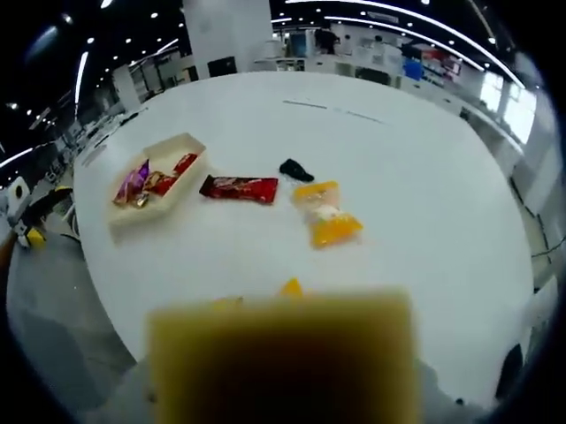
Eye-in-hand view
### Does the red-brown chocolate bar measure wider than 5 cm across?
No.

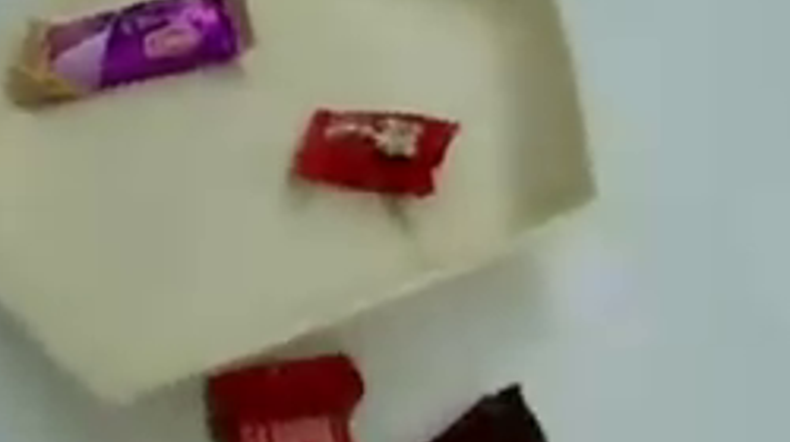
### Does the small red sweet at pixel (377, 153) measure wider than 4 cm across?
No.

